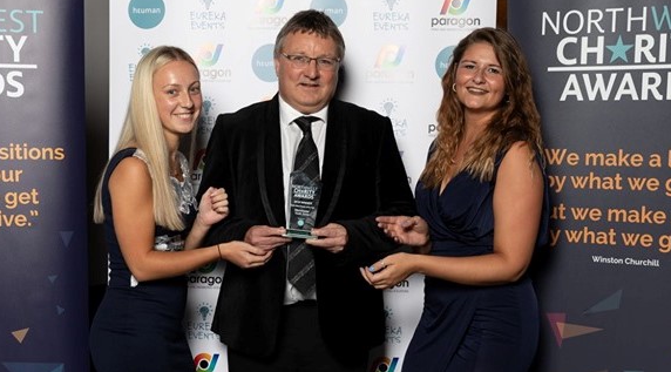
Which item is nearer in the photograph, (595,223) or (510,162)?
(510,162)

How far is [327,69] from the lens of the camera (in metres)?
2.36

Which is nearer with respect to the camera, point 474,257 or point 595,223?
point 474,257

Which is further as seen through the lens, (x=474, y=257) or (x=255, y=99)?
(x=255, y=99)

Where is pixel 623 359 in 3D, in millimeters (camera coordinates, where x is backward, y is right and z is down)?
(-2656, 1066, 645)

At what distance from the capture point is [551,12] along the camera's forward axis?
273cm

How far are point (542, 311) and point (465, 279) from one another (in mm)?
719

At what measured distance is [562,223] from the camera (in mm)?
2751

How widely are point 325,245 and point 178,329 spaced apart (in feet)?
2.04

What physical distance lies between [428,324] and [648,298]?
33.8 inches

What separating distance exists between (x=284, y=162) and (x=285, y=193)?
113mm

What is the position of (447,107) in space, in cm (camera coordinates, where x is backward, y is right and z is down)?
(-241, 38, -27)

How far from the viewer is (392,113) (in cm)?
279

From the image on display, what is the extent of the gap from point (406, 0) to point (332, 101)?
0.60 metres

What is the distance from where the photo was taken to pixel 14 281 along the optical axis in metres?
2.69

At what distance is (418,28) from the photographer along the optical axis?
9.08 ft

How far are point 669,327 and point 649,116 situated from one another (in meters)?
0.76

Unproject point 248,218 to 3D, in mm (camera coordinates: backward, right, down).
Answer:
(-2385, -303, 113)

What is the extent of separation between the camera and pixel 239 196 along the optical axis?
2.40 m

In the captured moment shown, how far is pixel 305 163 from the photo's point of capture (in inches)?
93.4

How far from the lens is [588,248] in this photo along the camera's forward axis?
2.71 m
